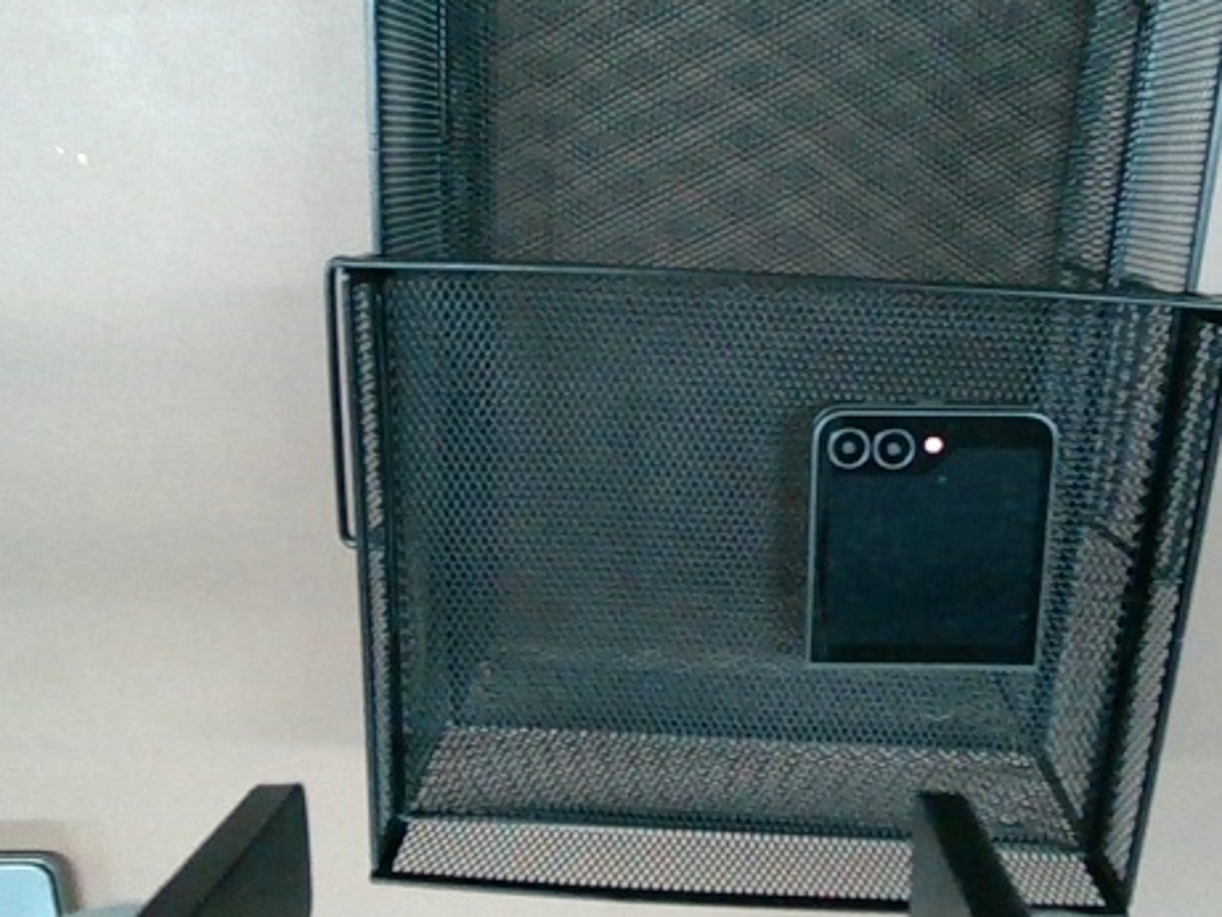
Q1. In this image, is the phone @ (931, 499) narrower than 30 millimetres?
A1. nope

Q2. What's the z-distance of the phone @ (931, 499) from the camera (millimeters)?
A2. 304 millimetres

